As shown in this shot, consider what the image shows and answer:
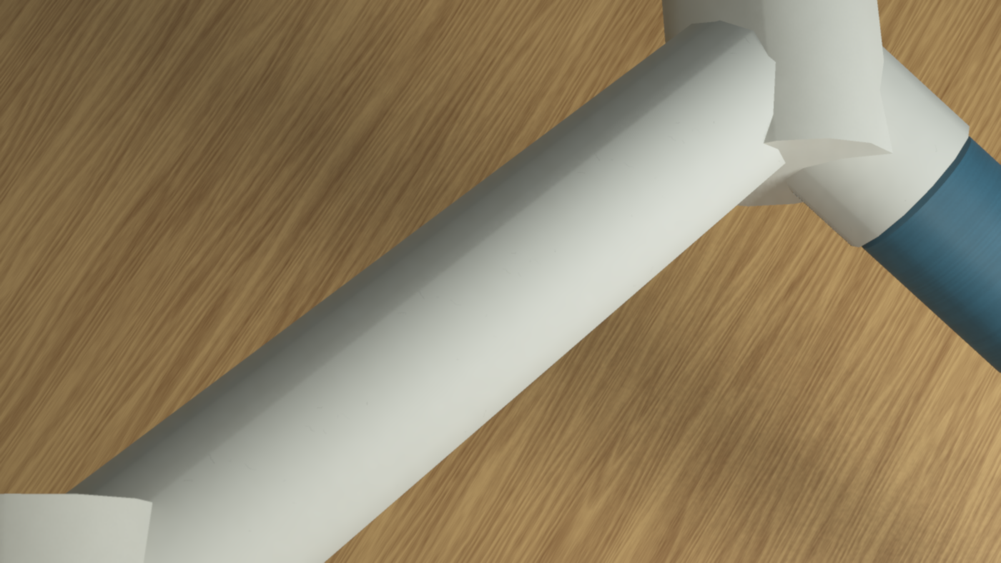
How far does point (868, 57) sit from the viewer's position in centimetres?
61.4

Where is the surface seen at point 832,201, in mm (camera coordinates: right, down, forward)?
(124, -30, 630)

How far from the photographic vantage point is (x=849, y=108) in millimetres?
601

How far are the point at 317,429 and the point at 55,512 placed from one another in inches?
3.20

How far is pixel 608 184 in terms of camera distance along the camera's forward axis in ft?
1.814

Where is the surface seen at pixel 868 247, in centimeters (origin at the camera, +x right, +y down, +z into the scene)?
(14.0, -1.3, 64.2)

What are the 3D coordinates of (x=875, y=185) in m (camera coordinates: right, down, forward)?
(0.137, -0.035, 0.617)

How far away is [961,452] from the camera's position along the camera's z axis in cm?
88.9

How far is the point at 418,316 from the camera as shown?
50.8 centimetres

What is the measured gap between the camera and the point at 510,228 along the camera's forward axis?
53.4 centimetres

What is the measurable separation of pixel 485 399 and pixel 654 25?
0.475 metres

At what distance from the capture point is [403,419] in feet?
1.627

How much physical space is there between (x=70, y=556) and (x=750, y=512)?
0.515 m

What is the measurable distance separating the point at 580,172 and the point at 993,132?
455 millimetres

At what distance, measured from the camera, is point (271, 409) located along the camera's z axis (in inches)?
18.90

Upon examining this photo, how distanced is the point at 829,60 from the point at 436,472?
14.57 inches

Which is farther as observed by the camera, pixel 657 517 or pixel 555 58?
pixel 555 58

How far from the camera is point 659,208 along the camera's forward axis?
22.09 inches

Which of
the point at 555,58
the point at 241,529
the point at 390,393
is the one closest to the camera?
the point at 241,529

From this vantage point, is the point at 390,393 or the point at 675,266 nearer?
the point at 390,393

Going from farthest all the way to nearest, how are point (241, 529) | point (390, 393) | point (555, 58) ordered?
1. point (555, 58)
2. point (390, 393)
3. point (241, 529)

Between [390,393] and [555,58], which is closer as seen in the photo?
[390,393]

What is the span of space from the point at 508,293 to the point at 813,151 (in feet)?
0.484
